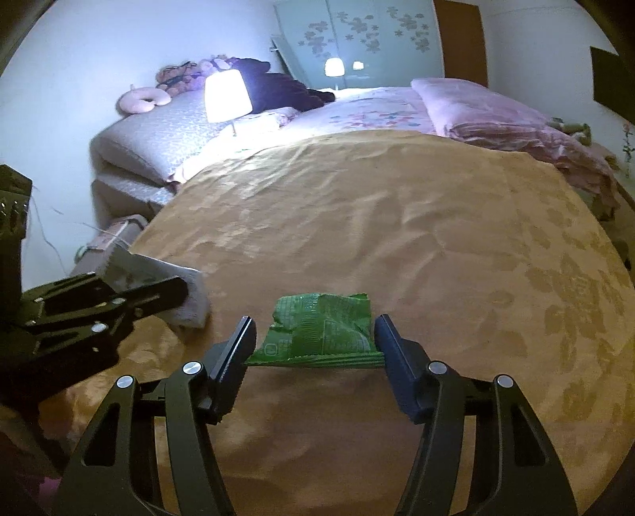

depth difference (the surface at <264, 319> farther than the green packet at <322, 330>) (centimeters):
4.5
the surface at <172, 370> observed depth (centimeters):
13.0
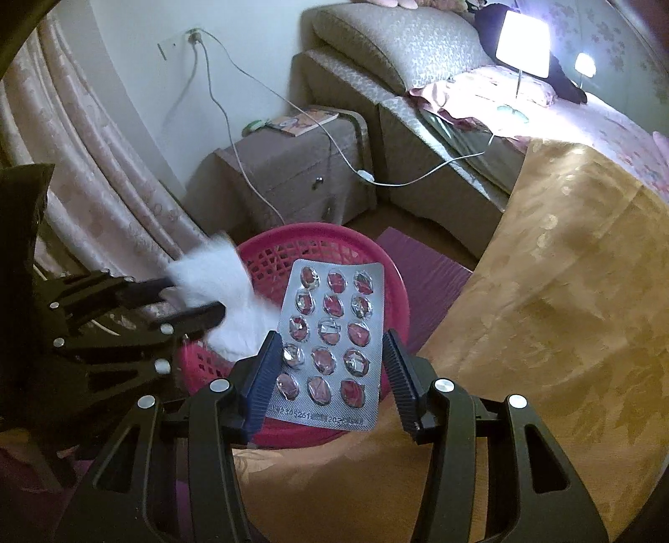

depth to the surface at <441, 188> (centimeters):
73.5
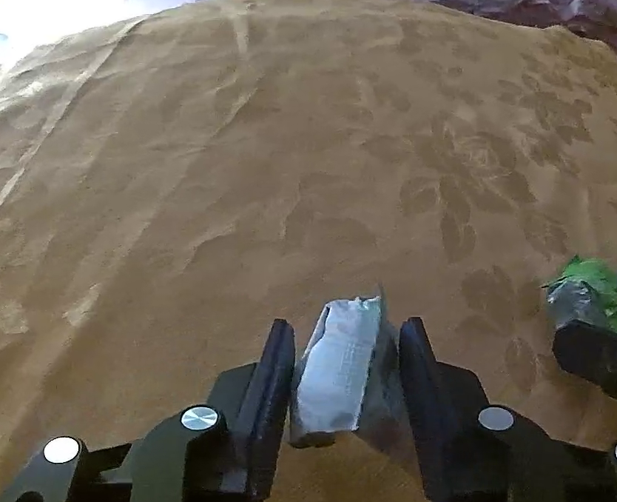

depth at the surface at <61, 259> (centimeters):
16.5
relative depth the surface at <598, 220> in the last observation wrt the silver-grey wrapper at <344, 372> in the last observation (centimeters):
10.8
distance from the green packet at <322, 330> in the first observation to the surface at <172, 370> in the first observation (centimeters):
11.0
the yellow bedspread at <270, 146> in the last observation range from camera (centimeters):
22.1
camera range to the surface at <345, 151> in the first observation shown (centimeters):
31.1
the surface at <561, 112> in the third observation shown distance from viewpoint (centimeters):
28.0
